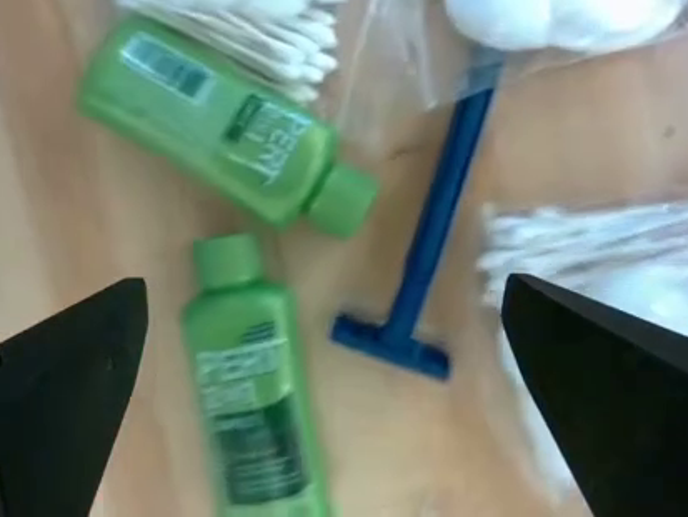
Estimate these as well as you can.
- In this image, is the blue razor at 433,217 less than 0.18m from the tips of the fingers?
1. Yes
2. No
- 1.
